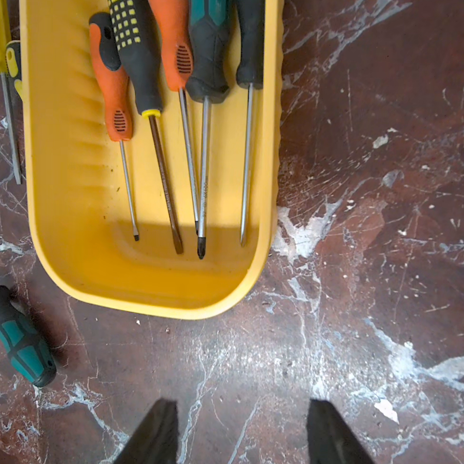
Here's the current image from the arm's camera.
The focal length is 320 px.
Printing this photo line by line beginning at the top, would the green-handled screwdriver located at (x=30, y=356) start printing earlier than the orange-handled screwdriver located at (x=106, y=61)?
No
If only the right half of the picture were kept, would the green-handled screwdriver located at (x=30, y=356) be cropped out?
Yes
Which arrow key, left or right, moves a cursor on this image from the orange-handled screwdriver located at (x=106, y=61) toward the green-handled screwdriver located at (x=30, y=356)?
Left
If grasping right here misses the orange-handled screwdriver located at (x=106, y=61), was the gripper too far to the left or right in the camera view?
Right
